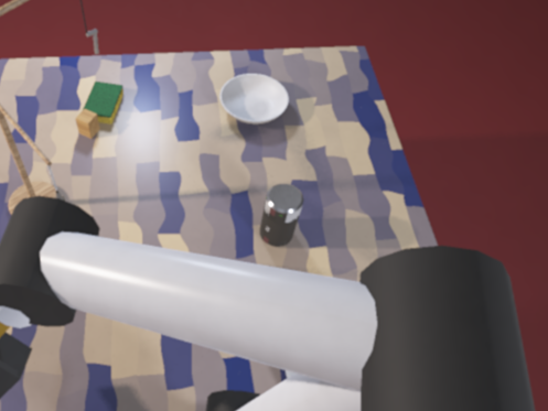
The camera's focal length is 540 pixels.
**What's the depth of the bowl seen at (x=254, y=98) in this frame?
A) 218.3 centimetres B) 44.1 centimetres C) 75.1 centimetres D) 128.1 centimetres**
D

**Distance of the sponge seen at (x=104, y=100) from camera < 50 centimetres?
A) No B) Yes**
A

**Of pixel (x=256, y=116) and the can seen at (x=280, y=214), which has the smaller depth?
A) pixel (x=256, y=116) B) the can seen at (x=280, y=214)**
B

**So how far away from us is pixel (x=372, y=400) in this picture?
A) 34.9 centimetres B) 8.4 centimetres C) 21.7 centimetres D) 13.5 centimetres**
A

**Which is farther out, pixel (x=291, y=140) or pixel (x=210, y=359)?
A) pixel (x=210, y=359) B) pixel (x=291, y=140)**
B

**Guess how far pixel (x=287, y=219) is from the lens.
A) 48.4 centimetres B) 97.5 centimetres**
B

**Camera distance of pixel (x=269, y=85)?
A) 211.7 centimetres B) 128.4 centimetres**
B

